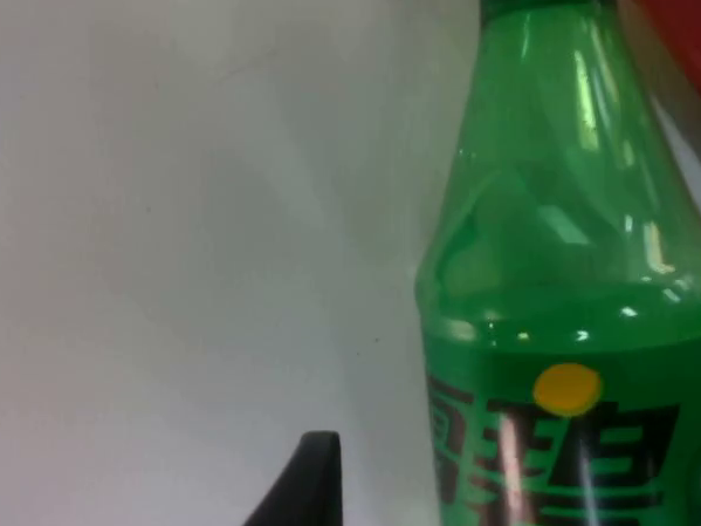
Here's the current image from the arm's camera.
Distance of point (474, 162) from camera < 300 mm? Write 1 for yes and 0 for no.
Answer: 1
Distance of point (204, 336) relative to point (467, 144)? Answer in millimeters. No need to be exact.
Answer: 75 mm
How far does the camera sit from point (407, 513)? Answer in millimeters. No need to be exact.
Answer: 176 mm
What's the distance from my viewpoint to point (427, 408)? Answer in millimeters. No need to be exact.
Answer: 173 mm
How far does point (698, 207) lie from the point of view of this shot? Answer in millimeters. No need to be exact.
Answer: 165 mm
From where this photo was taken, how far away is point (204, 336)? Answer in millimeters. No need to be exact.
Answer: 168 mm
